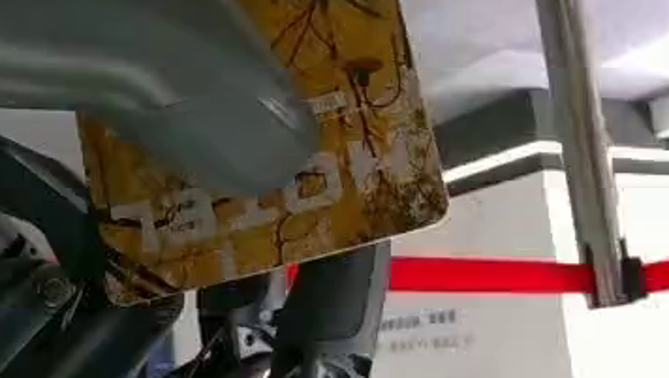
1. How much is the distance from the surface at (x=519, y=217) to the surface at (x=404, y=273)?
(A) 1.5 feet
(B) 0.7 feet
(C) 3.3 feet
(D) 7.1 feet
(D) 7.1 feet
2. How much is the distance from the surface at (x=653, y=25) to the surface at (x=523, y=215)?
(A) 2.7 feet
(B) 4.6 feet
(A) 2.7 feet
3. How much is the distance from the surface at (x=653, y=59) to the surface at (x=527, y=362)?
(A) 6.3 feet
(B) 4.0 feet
(B) 4.0 feet
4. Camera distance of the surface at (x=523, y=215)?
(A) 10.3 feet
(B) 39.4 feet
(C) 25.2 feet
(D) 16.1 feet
(A) 10.3 feet
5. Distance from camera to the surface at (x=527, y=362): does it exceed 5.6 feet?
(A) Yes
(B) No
(A) Yes
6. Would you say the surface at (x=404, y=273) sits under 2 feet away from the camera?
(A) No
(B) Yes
(A) No
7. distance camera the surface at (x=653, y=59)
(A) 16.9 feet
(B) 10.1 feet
(B) 10.1 feet
